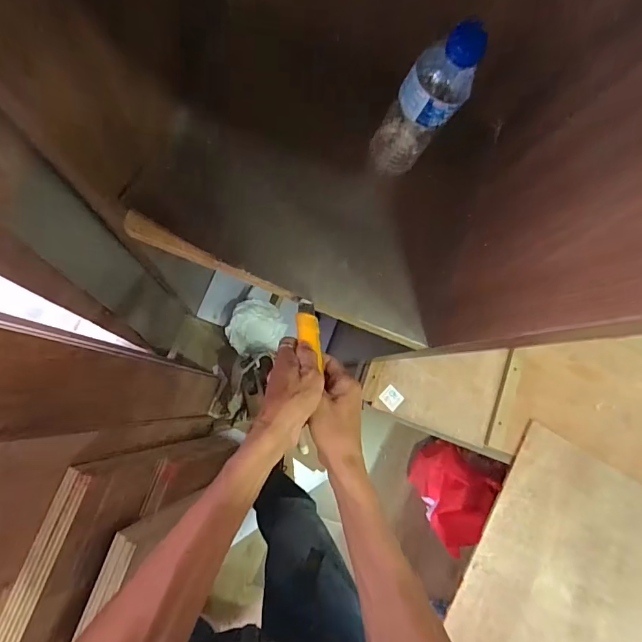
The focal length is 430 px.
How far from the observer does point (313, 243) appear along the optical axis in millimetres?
558

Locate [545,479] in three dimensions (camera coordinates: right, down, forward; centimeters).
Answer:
(53.7, 38.0, 102.5)

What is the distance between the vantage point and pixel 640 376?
1.085m

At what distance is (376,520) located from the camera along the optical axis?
411 mm

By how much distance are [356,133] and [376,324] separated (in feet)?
0.880

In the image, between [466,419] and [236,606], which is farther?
[236,606]

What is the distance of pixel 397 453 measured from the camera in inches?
56.23

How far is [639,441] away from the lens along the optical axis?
1097 mm

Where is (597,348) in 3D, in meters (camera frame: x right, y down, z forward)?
(0.690, 0.069, 1.071)

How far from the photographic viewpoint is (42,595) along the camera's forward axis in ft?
1.889

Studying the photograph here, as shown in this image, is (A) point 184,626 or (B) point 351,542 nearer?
(A) point 184,626

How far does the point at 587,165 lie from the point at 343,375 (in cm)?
30.0

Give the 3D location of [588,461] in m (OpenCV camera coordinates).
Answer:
(0.652, 0.343, 1.043)

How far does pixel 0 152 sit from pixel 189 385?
77.1 cm

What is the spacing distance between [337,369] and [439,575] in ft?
3.938

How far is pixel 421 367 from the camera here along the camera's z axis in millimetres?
1006

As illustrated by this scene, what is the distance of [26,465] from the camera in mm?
507

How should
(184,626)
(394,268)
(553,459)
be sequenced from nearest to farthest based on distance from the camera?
(184,626) < (394,268) < (553,459)

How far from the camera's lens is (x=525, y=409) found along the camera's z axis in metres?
1.046

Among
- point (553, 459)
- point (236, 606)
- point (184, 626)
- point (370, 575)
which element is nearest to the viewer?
point (184, 626)

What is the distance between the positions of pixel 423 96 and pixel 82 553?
766 mm

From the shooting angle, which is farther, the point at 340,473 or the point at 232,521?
the point at 340,473

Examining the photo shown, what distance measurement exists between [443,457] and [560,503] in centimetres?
35.1
